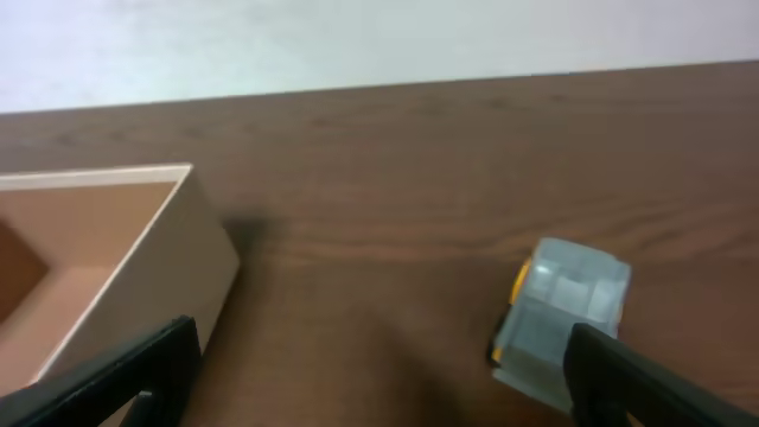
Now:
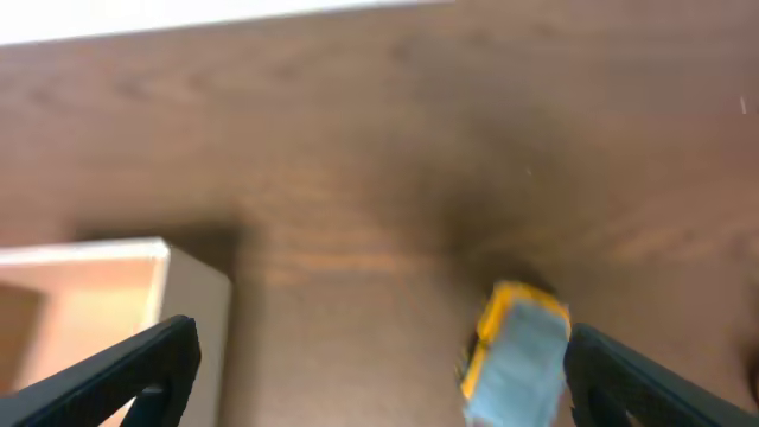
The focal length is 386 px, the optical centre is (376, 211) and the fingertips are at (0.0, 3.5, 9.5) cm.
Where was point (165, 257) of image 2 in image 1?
[188, 178]
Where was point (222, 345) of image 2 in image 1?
[217, 313]
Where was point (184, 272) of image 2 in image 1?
[198, 205]
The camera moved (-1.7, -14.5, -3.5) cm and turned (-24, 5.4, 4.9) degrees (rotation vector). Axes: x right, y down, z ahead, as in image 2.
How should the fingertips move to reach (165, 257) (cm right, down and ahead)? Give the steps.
Same point in image 1: (188, 178)
Lens distortion: small
Without the rotation = (188, 178) rotated by (24, -5.4, -4.9) degrees = (101, 13)
Shift in y = 13 − 257 = -244 px
Pixels from centre = 13 − 211 = -198 px
Depth = (focal length × move down − pixels from centre × move ahead) / shift = (386 × (-14.5) − (-198) × (-3.5)) / (-244) = (-5597 − 693) / (-244) = -6290 / (-244) = 25.8 cm
Right of the camera = (x − centre x) × depth / focal length = (165 − 376) × 25.8 / 386 = -14.1 cm
Down from the camera = (y − centre y) × depth / focal length = (257 − 211) × 25.8 / 386 = 3.1 cm
From the fingertips = (right, down, depth) − fingertips = (-14.1, 3.1, 25.8) − (0.0, 3.5, 9.5) = (-14.1, -0.4, 16.3) cm
Between the fingers? no
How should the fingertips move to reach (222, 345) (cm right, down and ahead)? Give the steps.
Same point in image 1: (217, 313)
Lens distortion: small
Without the rotation = (217, 313) rotated by (24, -5.4, -4.9) degrees = (180, 164)
Shift in y = 164 − 345 = -181 px
Pixels from centre = 164 − 211 = -47 px
Depth = (focal length × move down − pixels from centre × move ahead) / shift = (386 × (-14.5) − (-47) × (-3.5)) / (-181) = (-5597 − 164.5) / (-181) = -5761.5 / (-181) = 31.8 cm
Right of the camera = (x − centre x) × depth / focal length = (222 − 376) × 31.8 / 386 = -12.7 cm
Down from the camera = (y − centre y) × depth / focal length = (345 − 211) × 31.8 / 386 = 11.0 cm
From the fingertips = (right, down, depth) − fingertips = (-12.7, 11.0, 31.8) − (0.0, 3.5, 9.5) = (-12.7, 7.5, 22.3) cm
Between the fingers? no
